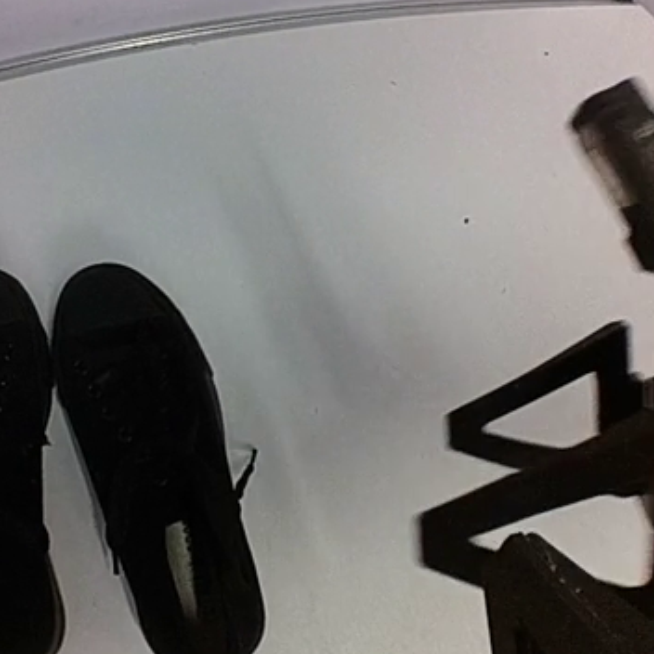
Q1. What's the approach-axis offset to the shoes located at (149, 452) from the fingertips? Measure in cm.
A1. 18.7 cm

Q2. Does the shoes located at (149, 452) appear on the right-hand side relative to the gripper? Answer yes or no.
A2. no

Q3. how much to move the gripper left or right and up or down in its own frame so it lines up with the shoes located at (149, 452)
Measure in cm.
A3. 4.7 cm left; 15.0 cm down

